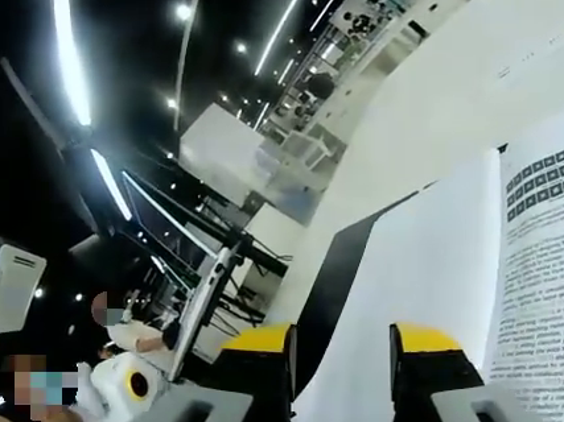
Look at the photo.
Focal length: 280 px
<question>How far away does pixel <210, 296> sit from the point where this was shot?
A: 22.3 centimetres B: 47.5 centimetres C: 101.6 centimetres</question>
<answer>B</answer>
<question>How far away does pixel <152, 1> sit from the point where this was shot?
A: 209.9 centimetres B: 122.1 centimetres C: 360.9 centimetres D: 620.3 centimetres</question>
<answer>A</answer>
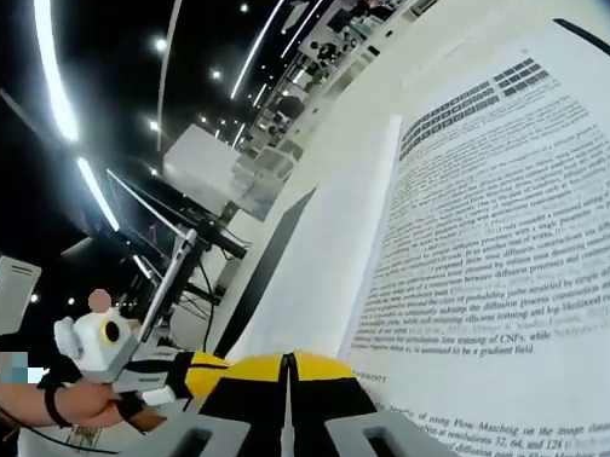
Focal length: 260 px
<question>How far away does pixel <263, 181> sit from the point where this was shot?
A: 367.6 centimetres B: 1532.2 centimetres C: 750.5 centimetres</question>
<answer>A</answer>
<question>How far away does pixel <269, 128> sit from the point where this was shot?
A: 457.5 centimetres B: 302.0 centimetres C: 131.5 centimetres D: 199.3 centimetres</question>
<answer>A</answer>
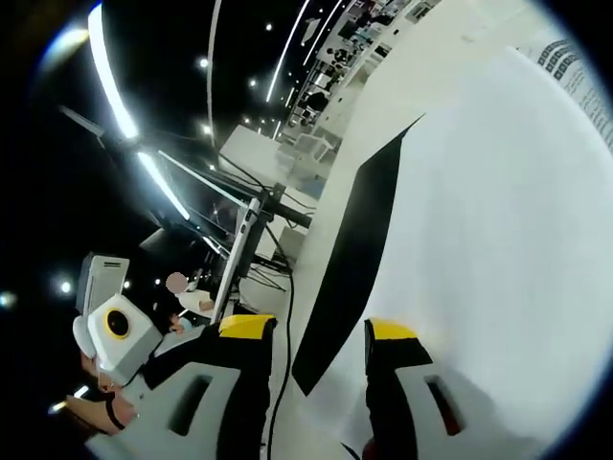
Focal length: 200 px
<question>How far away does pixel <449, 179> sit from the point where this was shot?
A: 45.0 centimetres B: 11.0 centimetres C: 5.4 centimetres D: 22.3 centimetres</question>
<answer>B</answer>
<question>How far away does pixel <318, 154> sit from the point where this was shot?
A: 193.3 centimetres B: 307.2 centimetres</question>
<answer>B</answer>
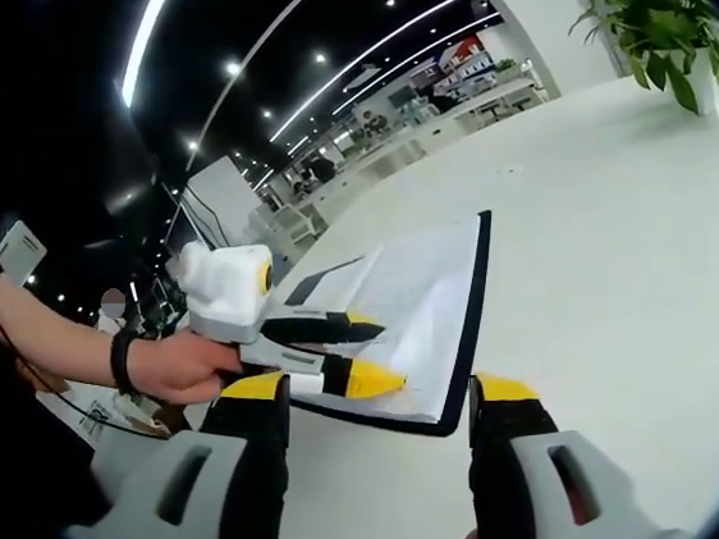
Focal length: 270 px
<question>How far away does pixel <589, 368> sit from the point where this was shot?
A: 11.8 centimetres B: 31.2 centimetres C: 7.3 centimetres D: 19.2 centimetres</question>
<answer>A</answer>
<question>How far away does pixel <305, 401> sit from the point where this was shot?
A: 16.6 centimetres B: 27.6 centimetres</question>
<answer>B</answer>
